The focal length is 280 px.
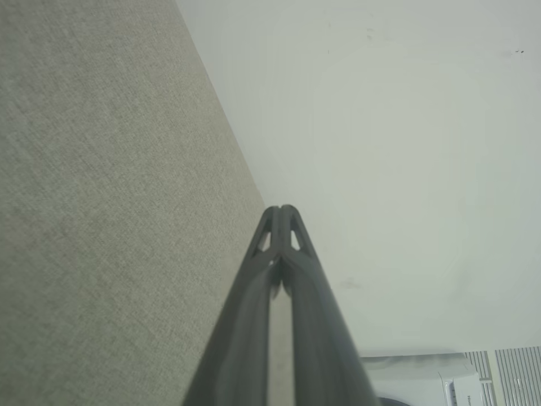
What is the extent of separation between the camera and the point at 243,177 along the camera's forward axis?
41.5 centimetres

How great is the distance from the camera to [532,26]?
17.32 inches

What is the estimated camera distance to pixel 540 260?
0.731m

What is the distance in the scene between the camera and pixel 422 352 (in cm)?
110.4

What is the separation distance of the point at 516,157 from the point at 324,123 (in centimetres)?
46.5

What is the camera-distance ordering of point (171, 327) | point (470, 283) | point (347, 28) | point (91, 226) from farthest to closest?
1. point (470, 283)
2. point (347, 28)
3. point (171, 327)
4. point (91, 226)

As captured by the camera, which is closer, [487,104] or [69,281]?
[69,281]

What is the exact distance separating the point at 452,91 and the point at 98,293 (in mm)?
660

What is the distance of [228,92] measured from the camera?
594 mm

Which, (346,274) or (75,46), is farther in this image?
(346,274)

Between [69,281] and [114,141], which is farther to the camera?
[114,141]

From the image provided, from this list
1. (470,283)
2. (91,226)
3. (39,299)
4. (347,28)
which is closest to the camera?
(39,299)

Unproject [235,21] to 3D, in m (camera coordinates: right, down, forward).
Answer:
(-0.066, -0.343, 0.511)

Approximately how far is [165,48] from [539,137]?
2.511 ft

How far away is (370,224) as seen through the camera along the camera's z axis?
2.490 feet

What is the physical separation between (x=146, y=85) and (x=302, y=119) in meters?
0.413

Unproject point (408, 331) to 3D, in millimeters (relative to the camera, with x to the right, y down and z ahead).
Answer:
(540, 508, 1052)

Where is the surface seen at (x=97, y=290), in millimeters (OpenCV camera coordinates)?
(-102, 51, 171)

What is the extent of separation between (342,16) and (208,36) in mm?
259

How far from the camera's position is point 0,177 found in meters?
0.135

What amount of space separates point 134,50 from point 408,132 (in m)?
0.554

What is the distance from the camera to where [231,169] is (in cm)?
38.1

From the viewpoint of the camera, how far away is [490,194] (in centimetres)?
66.0
